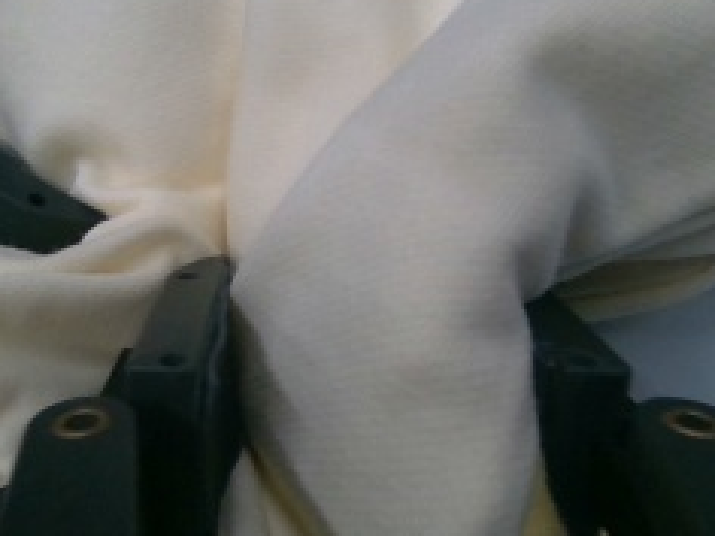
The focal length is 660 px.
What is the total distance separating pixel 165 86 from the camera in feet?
0.38

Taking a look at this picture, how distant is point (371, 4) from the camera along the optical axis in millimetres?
99

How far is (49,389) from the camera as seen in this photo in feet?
0.27

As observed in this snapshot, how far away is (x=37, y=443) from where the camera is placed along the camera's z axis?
61 millimetres

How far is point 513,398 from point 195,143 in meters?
0.06

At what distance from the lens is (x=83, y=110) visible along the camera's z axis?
0.377 feet

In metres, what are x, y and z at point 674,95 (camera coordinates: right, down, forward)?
(0.039, -0.021, 0.086)

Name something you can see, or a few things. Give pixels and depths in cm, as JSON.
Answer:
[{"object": "cloth", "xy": [377, 283], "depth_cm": 8.2}]

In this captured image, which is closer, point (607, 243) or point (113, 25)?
point (607, 243)

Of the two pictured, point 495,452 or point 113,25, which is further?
point 113,25

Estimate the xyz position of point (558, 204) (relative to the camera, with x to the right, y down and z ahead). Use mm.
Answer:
(25, -8, 84)

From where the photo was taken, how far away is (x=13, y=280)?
0.08 m

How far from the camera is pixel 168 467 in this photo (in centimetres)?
6.8

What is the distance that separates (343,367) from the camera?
0.08 meters

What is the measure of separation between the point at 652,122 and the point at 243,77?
0.06 metres

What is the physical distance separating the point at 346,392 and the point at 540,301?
30mm

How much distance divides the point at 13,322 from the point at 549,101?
73 millimetres
